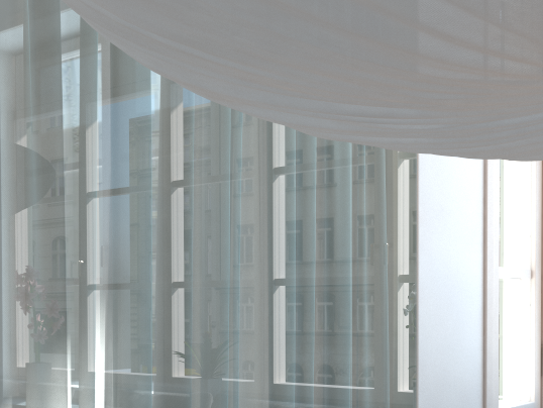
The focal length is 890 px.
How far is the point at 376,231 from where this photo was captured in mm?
2547

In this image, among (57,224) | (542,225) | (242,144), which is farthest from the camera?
(542,225)

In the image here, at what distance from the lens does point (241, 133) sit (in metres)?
2.12

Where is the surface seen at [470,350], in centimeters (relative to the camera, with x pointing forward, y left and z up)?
(296, -67, -49)

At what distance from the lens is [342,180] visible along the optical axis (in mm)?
2430

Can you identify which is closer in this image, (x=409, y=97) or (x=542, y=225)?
(x=409, y=97)

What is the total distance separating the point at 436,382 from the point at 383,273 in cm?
46

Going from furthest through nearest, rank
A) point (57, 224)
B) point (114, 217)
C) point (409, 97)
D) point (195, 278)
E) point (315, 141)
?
point (315, 141) → point (195, 278) → point (114, 217) → point (57, 224) → point (409, 97)

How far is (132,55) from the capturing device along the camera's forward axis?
1056mm

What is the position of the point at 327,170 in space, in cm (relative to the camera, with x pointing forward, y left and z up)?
(238, -15, 9)

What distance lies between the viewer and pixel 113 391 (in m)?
1.75

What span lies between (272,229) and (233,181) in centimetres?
17

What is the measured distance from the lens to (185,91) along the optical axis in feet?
6.50

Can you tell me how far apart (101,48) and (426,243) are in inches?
52.2

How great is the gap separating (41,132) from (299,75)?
0.91 meters

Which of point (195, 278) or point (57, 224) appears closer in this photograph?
point (57, 224)

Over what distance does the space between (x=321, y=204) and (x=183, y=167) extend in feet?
1.68

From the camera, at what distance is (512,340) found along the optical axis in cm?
3501

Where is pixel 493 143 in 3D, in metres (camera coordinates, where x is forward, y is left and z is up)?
(1.14, -0.28, 0.07)

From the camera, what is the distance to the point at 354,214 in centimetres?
247

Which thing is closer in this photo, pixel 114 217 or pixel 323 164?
pixel 114 217

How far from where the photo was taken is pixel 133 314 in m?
1.81

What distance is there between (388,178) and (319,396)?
69 cm
